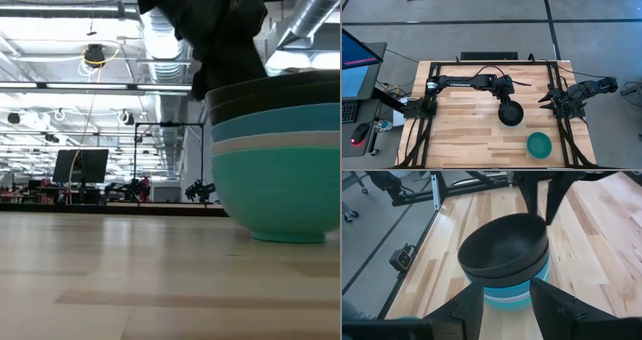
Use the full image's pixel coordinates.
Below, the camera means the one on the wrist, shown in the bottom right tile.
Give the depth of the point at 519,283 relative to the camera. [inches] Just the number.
9.1

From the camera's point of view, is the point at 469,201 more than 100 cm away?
No

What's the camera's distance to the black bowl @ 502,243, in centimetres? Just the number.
31.4

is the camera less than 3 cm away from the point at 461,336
No

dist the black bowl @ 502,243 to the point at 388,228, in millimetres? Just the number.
2551

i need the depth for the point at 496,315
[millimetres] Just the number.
339

